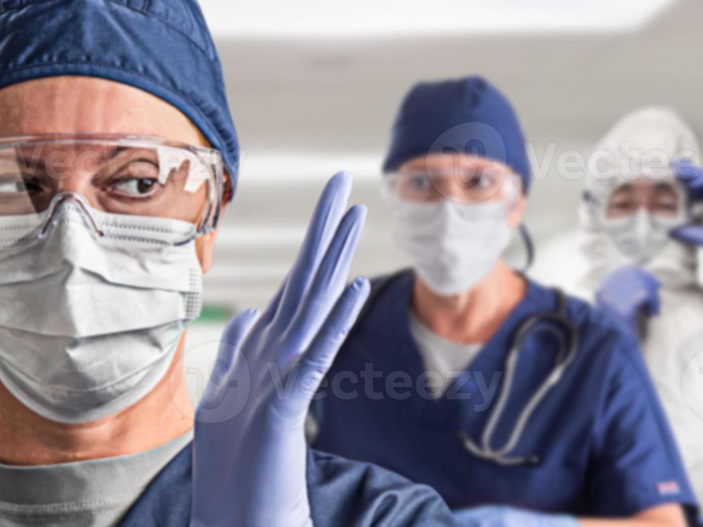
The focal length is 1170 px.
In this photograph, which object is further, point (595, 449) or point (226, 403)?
point (595, 449)

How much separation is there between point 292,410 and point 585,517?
1.17 m

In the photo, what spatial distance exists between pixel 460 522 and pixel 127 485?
64 cm

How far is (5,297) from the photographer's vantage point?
130cm

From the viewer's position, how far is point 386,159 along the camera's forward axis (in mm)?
2310

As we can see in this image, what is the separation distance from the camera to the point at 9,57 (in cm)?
135

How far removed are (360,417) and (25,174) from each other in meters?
1.02

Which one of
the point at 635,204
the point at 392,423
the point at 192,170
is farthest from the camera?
the point at 635,204

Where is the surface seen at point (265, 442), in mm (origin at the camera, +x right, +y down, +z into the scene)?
(-86, 177, 1150)

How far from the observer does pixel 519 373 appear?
2.22 m

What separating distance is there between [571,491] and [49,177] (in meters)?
1.26

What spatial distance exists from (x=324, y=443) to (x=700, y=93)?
7.00 feet

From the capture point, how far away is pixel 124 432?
1387 mm

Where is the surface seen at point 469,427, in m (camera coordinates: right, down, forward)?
(0.22, 0.31, 2.17)

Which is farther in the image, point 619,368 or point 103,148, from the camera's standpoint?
point 619,368

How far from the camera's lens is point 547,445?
217 cm

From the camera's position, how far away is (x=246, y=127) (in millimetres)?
2563

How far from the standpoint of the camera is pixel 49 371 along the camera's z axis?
4.28ft

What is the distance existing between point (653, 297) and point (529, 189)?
1.14 m

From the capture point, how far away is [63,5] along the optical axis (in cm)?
136

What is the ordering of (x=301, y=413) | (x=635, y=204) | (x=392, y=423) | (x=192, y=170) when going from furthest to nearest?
(x=635, y=204), (x=392, y=423), (x=192, y=170), (x=301, y=413)

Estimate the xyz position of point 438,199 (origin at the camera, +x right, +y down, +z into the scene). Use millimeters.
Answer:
(162, -120, 2197)

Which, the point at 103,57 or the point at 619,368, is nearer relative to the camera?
the point at 103,57
